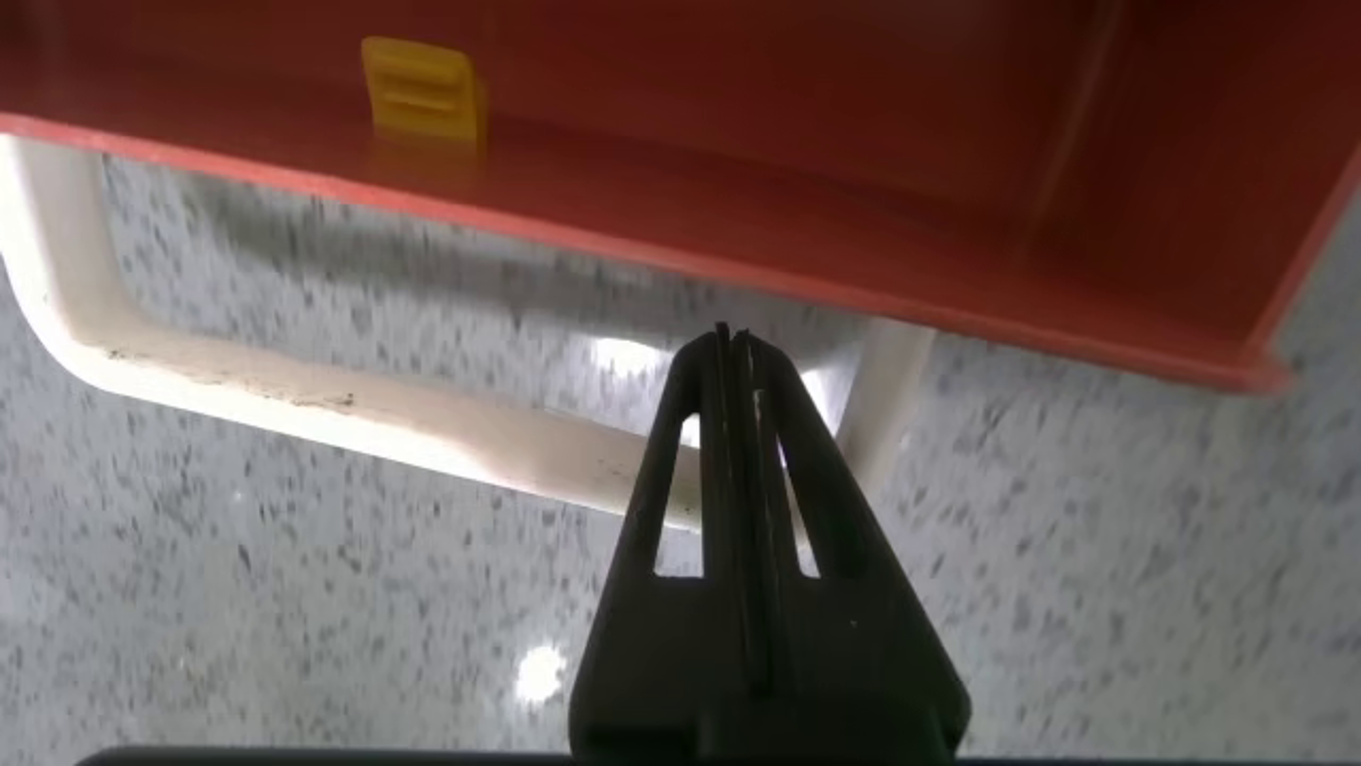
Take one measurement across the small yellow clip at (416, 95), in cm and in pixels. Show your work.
Actual size ≈ 1.9 cm
Opposite edges: (366, 85), (483, 109)
Size in the image = √((483 − 366)² + (109 − 85)²) = 119 px
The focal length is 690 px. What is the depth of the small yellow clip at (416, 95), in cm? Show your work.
Distance from the camera = focal length × actual size / size in the image = 690 × 1.9 / 119 = 11.0 cm
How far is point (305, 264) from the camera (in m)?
0.154
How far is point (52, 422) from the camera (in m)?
0.186
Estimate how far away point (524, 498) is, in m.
0.171
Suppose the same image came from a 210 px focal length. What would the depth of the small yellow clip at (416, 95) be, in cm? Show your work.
Distance from the camera = focal length × actual size / size in the image = 210 × 1.9 / 119 = 3.4 cm
